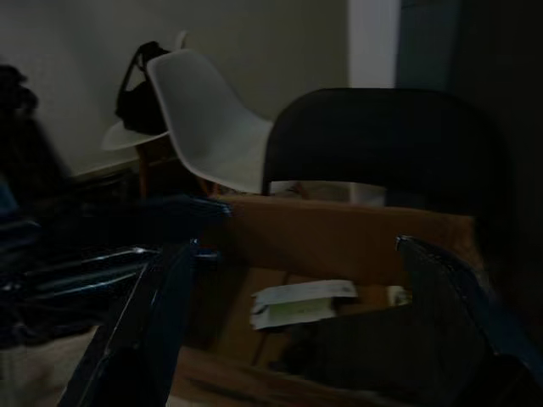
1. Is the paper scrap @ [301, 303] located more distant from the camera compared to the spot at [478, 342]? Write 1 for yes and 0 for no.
1
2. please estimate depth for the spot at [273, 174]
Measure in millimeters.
691 millimeters
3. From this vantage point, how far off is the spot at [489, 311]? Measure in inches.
2.8 inches
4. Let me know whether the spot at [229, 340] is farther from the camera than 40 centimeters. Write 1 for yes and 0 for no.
1
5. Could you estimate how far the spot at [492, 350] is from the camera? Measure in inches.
2.6 inches
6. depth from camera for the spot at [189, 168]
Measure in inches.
40.5 inches
